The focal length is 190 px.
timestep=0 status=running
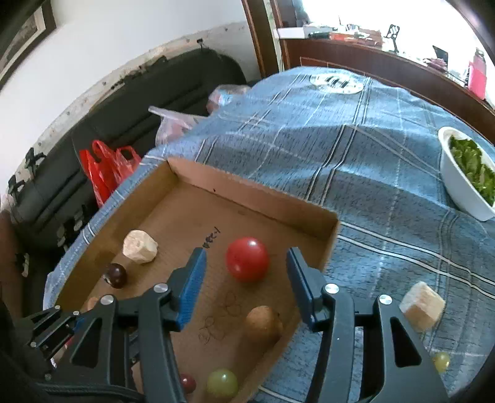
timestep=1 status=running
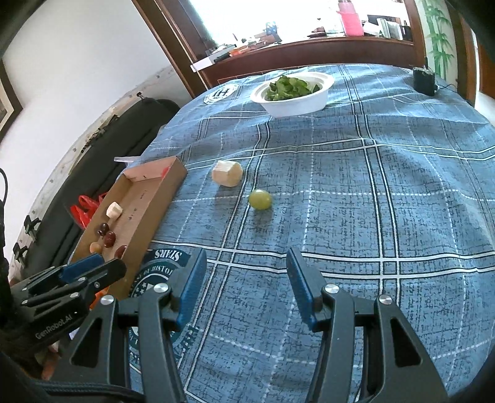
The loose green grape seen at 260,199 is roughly 25 mm across.
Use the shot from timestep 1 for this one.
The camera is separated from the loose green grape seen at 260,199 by 193 mm.
